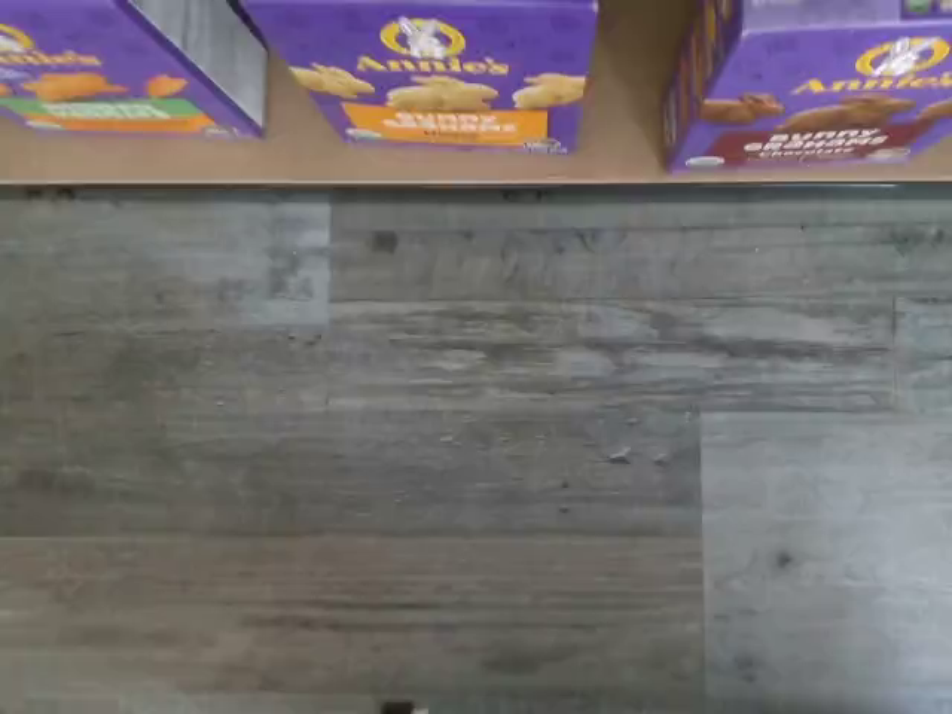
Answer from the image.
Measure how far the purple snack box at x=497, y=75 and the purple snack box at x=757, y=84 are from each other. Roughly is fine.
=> It comes to 11 cm.
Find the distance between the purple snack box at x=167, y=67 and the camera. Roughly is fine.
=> I'd say 42 cm.
